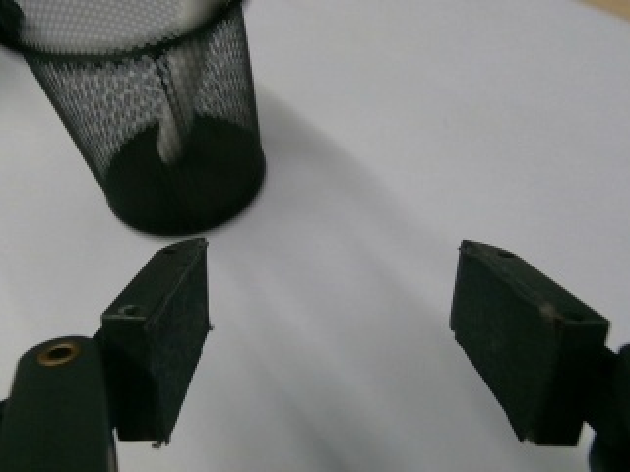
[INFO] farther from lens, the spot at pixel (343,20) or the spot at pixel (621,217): the spot at pixel (343,20)
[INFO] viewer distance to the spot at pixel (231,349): 17.2 centimetres
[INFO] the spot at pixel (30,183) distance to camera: 21.6 centimetres
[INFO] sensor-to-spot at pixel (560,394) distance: 7.2 centimetres
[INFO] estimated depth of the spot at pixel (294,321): 17.9 centimetres
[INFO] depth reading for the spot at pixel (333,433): 15.6 centimetres
